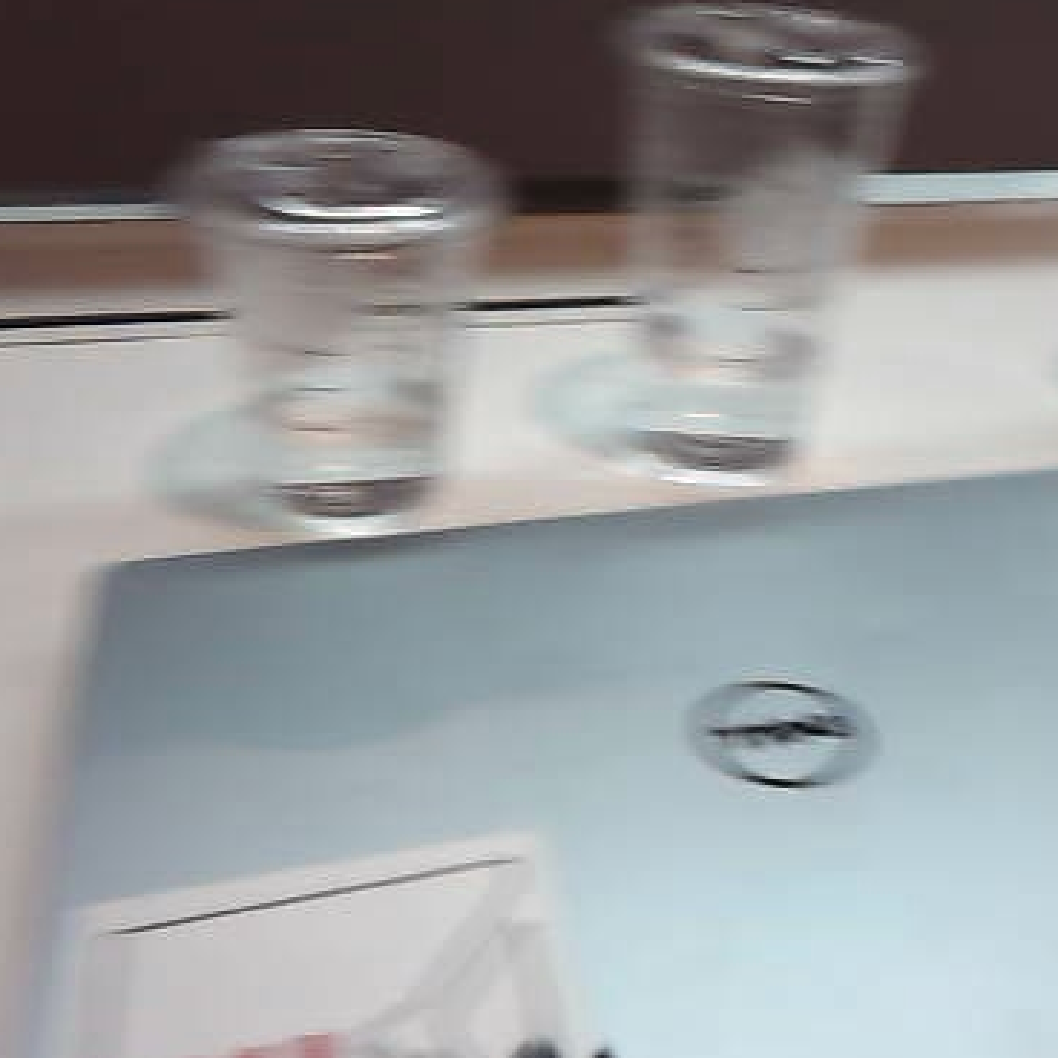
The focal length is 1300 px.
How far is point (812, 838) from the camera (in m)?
0.29
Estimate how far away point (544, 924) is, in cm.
26.7
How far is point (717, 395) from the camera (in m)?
0.45
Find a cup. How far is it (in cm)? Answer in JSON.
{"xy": [343, 240], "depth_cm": 36.2}
